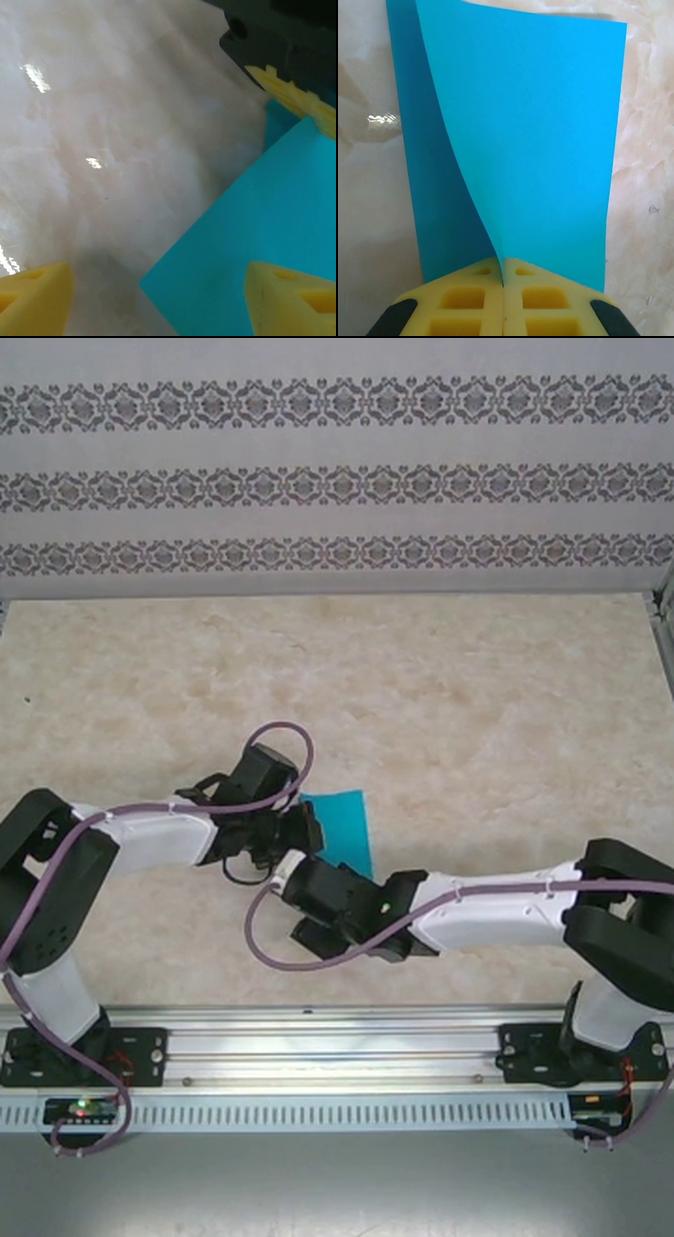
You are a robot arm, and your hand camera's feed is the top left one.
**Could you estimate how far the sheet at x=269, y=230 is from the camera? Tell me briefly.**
Around 119mm.

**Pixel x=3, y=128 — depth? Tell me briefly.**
Estimated at 104mm.

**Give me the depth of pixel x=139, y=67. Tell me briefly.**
Pixel x=139, y=67 sits about 118mm away.

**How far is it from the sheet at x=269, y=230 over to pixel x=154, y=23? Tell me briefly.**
Best guess: 103mm.

